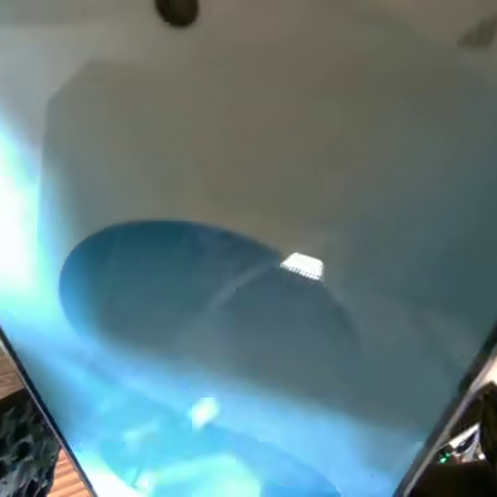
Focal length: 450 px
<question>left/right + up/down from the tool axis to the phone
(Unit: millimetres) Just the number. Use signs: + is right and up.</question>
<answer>(-3, +52)</answer>
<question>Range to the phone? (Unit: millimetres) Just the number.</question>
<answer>62</answer>
